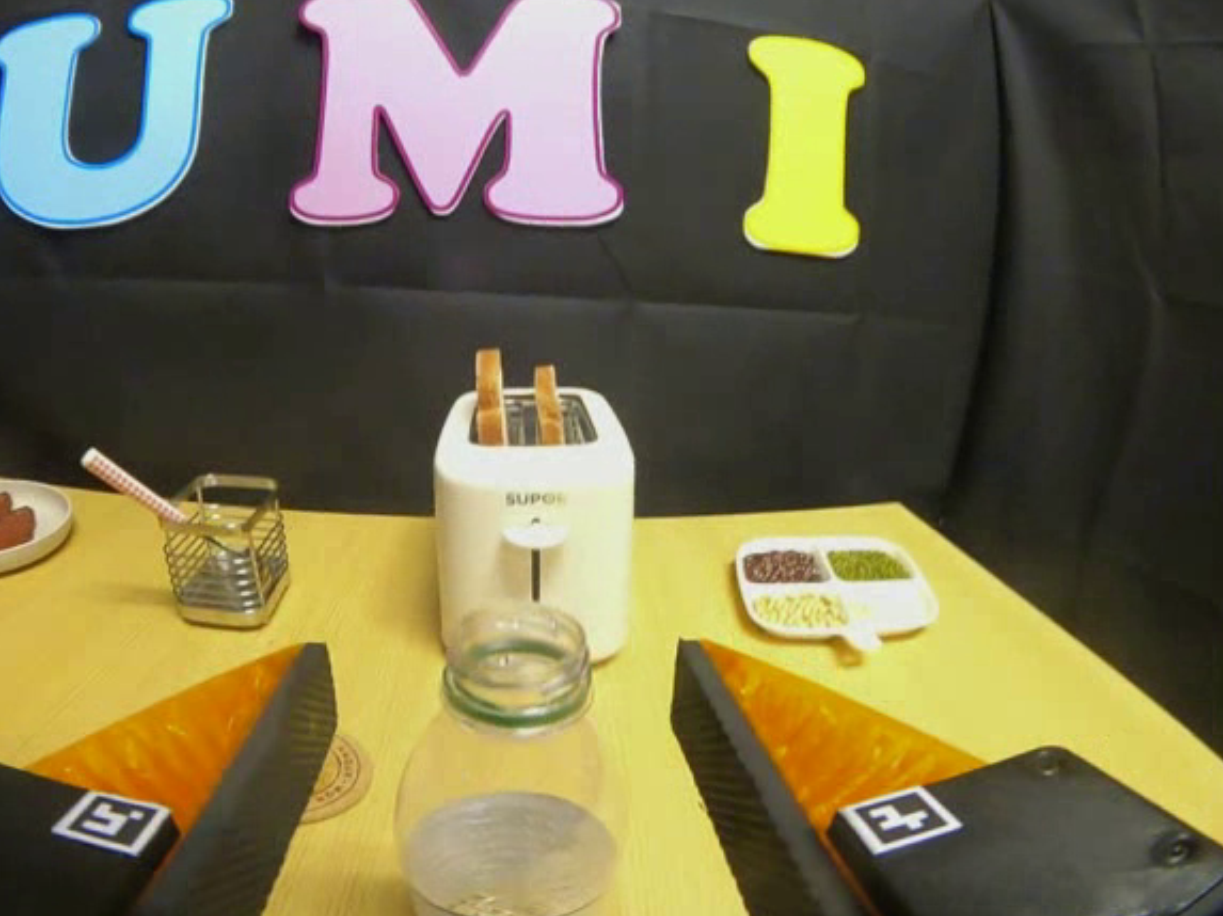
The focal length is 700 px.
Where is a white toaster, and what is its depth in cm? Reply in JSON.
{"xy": [538, 498], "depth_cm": 36.5}
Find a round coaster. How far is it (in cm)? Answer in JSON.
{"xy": [348, 765], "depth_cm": 28.1}
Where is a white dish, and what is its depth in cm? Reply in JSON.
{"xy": [888, 605], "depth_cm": 42.3}
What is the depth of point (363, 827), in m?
0.242
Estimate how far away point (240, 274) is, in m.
0.665
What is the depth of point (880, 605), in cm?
42.5
